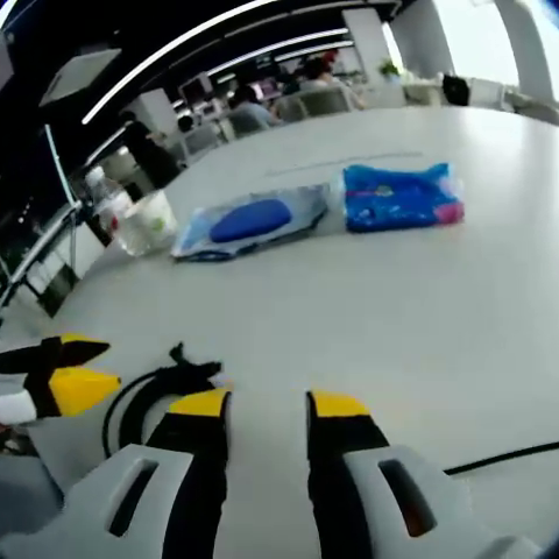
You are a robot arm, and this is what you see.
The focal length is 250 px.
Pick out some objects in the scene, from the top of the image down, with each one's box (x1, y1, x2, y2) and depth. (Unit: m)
- office chair: [299, 86, 353, 116]; 1.528 m
- office chair: [276, 93, 307, 122]; 1.768 m
- office chair: [227, 111, 269, 139]; 1.976 m
- office chair: [182, 123, 221, 164]; 2.495 m
- blue tissue pack: [342, 163, 464, 233]; 0.228 m
- clear plastic bottle: [85, 165, 149, 256]; 0.331 m
- blue tissue pack: [171, 184, 330, 262]; 0.291 m
- black cable: [101, 344, 221, 459]; 0.172 m

